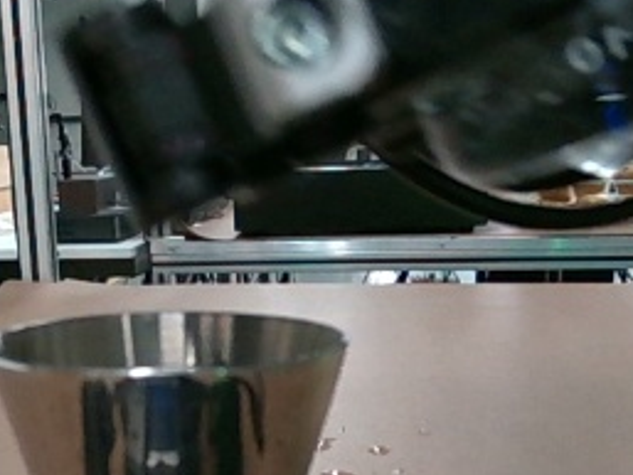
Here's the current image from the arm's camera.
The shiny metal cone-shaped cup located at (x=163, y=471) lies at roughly 10.5 cm from the camera.
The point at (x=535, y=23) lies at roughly 16.6 cm from the camera.
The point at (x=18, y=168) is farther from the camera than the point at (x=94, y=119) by 104.2 cm.
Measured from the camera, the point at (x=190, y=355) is 14.1 cm away.
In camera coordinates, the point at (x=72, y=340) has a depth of 13.2 cm.
